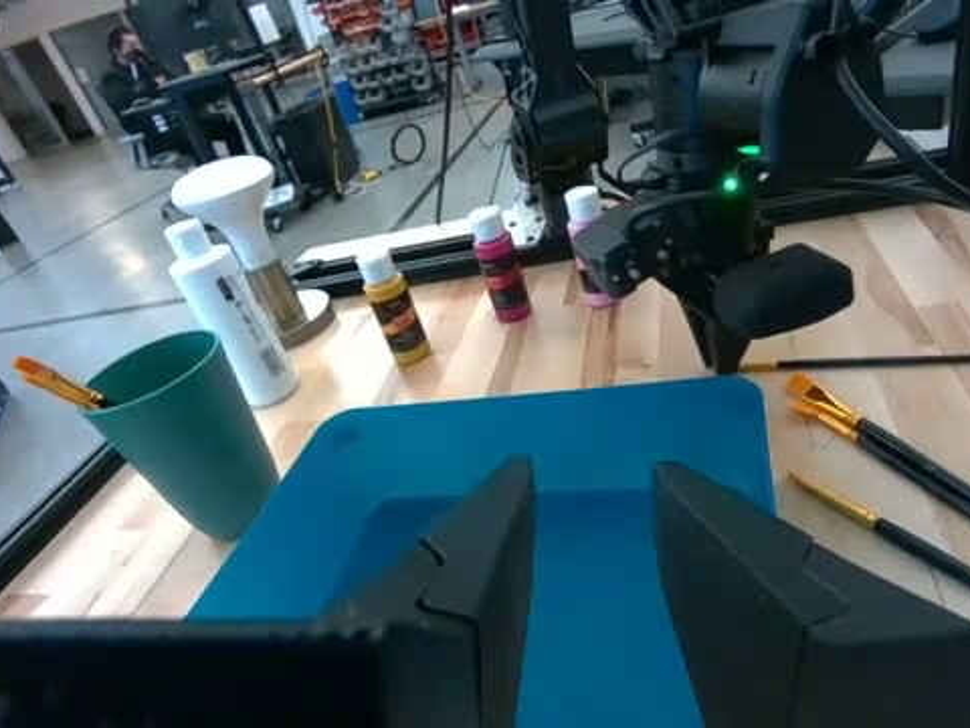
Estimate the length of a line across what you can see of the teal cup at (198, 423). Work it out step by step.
Actual span ≈ 7.7 cm
Endpoints: (146, 477), (237, 385)
Span in pixels = √((237 - 146)² + (477 - 385)²) = 129 px
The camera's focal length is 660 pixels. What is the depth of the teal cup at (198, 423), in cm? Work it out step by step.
Distance = focal length × actual span / span in pixels = 660 × 7.7 / 129 = 39.4 cm
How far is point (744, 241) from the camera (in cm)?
36.5
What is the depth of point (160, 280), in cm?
380.2
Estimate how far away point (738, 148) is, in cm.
33.9
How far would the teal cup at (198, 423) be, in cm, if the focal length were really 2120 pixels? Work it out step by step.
Distance = focal length × actual span / span in pixels = 2120 × 7.7 / 129 = 126.5 cm
